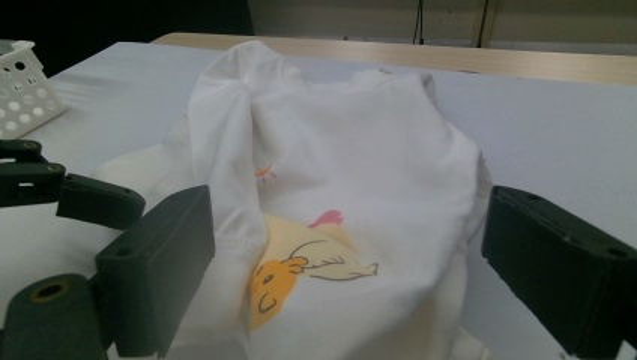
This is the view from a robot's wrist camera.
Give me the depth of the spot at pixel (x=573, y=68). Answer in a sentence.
Seen from the camera, the spot at pixel (x=573, y=68) lies at a depth of 32.4 cm.
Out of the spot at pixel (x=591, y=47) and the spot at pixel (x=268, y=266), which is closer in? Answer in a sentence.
In the depth comparison of the spot at pixel (x=591, y=47) and the spot at pixel (x=268, y=266), the closer one is the spot at pixel (x=268, y=266).
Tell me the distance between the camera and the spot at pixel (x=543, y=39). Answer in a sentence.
The distance from the camera to the spot at pixel (x=543, y=39) comes out to 119.3 cm.
